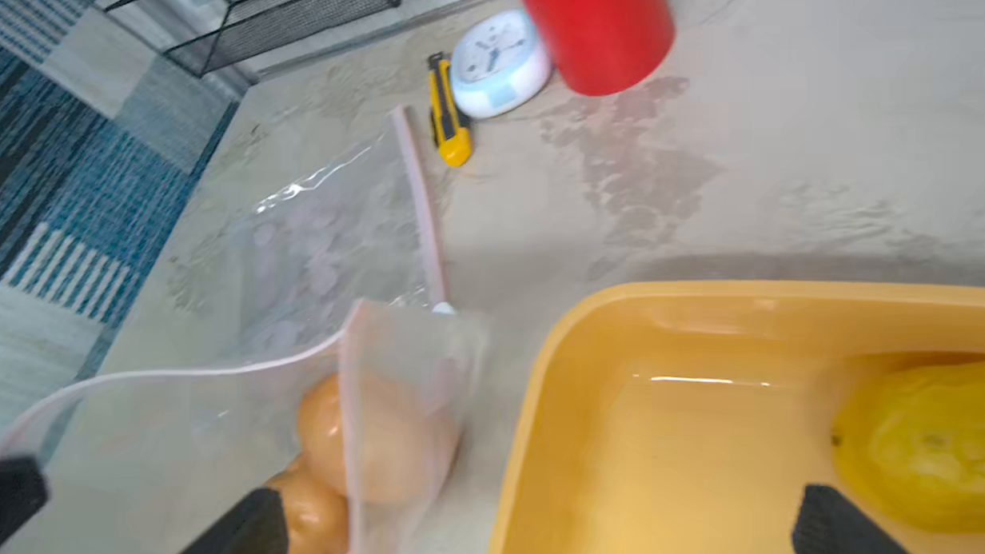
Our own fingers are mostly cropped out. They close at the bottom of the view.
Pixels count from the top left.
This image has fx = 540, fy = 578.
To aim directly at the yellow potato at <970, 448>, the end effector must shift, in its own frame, down.
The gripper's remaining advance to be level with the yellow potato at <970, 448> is 0.08 m.
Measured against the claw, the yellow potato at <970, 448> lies right.
